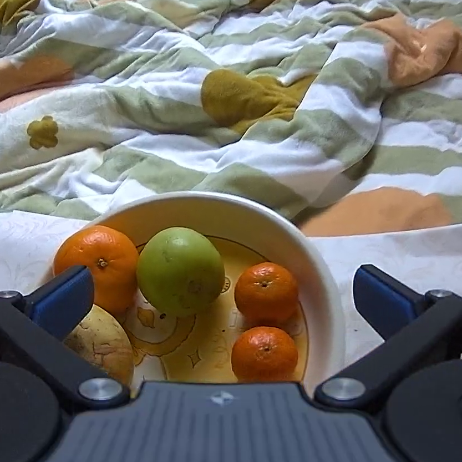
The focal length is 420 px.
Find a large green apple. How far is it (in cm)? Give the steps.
Pixel: (179, 264)
Opposite edges: (147, 244), (213, 301)
Size in pixels = sqrt((213 - 147)**2 + (301 - 244)**2) = 87 px
Real size ~ 5.1 cm
Distance = focal length * real size / size in pixels = 420 * 5.1 / 87 = 24.6 cm
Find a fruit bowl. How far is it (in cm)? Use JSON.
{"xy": [176, 349], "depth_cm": 23.3}
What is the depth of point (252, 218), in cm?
26.1
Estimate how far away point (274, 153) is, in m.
0.50
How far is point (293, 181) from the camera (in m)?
0.48
